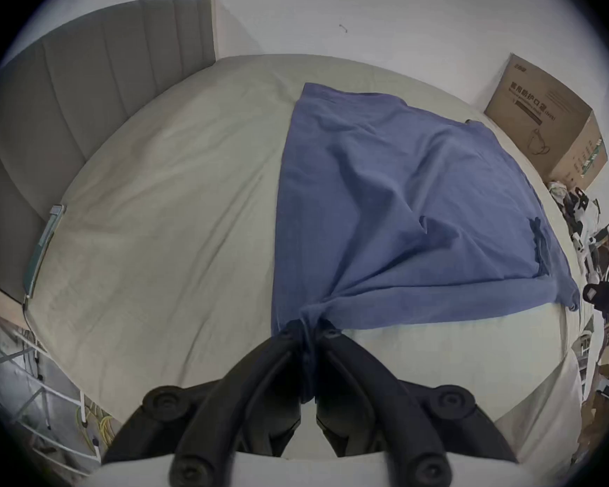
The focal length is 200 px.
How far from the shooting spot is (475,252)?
0.509ft

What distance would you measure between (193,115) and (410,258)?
391 millimetres

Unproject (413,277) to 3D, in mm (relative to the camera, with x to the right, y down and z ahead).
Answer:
(90, 28, 147)

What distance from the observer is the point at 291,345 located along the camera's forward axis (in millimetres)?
82

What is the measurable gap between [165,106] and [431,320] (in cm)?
59.6

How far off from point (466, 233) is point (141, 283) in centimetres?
31.7

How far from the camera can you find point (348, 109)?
294 millimetres

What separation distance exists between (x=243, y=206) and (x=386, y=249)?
131 mm

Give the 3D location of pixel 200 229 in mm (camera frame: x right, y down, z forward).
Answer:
(-91, -12, 160)

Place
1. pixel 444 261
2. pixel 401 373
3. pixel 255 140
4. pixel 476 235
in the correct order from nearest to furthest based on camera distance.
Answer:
pixel 401 373 < pixel 444 261 < pixel 476 235 < pixel 255 140

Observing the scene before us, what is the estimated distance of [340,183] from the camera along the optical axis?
19.5 cm

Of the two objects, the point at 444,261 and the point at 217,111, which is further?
the point at 217,111

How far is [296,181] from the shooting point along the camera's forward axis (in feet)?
0.632

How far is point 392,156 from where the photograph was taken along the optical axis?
0.231 meters

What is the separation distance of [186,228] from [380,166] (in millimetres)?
215

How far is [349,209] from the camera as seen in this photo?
0.586 ft

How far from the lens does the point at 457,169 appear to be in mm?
240

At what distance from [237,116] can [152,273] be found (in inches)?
10.20

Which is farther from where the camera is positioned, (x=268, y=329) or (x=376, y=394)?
(x=268, y=329)

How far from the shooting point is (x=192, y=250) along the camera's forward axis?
0.149 metres

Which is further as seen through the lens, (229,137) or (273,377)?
(229,137)

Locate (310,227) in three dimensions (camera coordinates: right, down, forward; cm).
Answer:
(0.5, -1.3, 16.7)

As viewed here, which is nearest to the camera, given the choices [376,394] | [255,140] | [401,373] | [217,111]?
[376,394]
